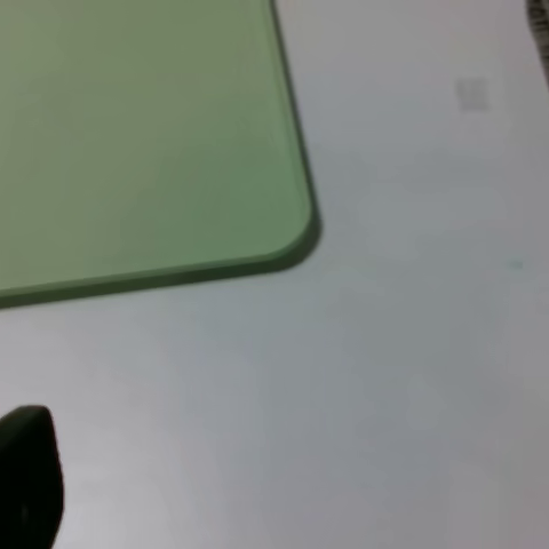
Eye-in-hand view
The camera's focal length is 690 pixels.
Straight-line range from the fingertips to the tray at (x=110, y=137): 36.3 cm.
